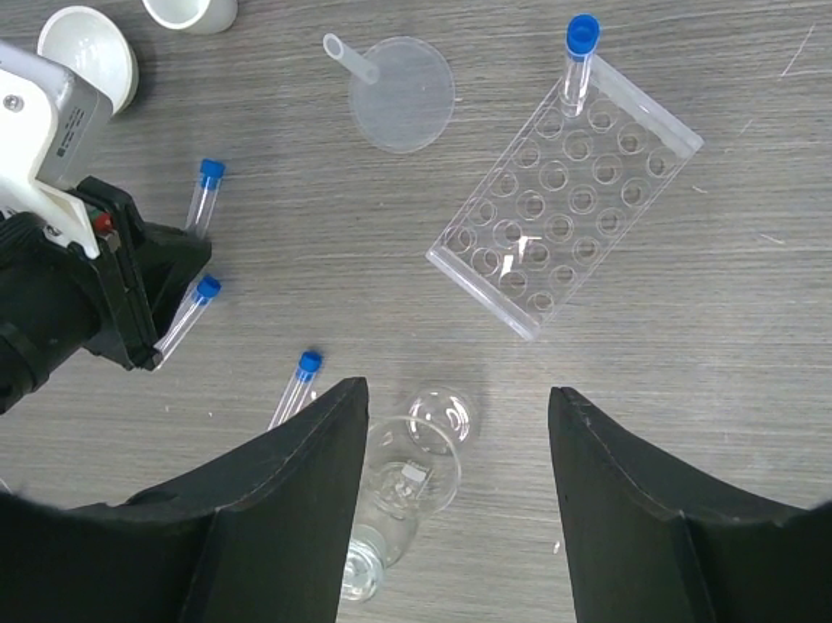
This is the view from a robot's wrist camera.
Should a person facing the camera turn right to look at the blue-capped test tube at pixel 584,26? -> no
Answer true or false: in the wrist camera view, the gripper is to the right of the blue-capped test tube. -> false
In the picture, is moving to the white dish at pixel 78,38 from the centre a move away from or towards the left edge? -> towards
